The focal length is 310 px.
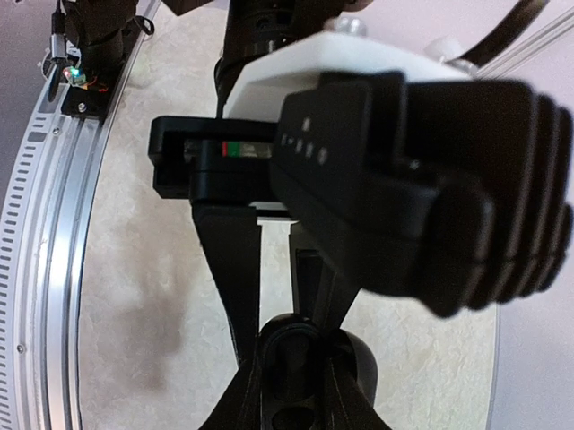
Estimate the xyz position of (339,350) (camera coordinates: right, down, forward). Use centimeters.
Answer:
(1.7, 4.5, 9.3)

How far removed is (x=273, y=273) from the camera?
1.216 ft

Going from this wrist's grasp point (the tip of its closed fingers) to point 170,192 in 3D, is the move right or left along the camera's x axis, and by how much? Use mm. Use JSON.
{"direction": "left", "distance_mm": 45}

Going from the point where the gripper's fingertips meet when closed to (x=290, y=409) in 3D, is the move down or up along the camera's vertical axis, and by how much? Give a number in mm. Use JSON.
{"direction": "down", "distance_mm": 19}

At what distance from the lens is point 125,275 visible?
12.19 inches

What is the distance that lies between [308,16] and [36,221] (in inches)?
14.44

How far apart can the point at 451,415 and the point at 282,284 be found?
16.12 inches

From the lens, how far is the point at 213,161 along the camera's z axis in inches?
3.51

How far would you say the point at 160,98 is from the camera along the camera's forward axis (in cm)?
37.1

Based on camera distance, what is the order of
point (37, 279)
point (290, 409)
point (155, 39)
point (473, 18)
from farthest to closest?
point (473, 18)
point (155, 39)
point (37, 279)
point (290, 409)

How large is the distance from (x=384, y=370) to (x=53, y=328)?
1.441ft

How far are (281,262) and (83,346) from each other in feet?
0.864

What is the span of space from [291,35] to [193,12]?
0.440 meters

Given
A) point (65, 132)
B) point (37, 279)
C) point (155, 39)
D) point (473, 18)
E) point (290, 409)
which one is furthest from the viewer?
point (473, 18)

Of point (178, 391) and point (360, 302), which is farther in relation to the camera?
point (360, 302)

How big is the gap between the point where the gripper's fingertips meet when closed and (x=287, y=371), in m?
0.005

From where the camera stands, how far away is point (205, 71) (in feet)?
1.326

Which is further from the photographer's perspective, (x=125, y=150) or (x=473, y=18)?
(x=473, y=18)

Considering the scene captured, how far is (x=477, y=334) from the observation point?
46.9 centimetres

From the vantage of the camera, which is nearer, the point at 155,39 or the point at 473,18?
the point at 155,39

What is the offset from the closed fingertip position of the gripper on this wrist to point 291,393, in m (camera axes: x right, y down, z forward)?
(0.000, 0.011, 0.003)

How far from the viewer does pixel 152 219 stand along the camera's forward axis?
0.335 metres

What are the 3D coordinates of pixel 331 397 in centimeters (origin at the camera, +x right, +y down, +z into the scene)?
(1.2, 4.9, 7.1)

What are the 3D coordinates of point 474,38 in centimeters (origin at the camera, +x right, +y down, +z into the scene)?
(40.3, -37.9, 49.9)

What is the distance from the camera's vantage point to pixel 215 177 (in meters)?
0.090

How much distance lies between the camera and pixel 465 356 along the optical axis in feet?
1.470

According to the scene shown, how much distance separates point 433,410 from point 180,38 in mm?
733
